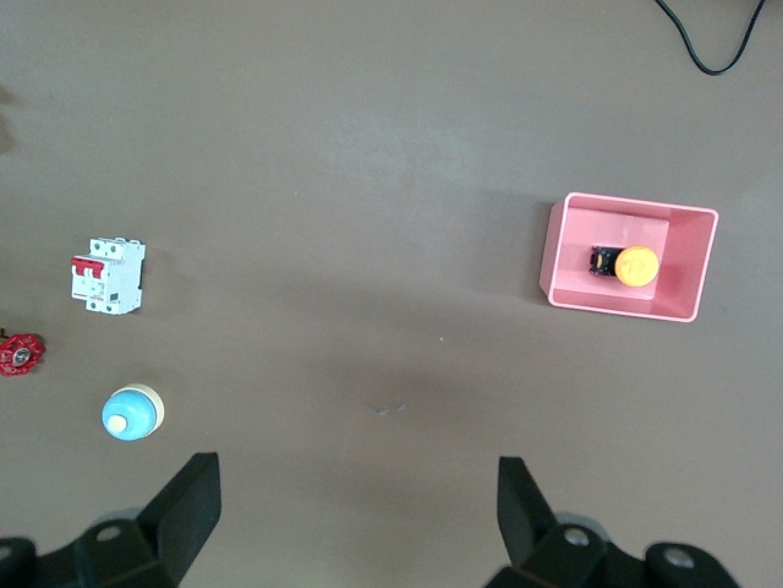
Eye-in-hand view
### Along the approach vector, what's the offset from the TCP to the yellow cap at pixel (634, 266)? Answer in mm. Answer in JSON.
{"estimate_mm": 280}

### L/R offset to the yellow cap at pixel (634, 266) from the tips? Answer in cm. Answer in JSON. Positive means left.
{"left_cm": -23.6}

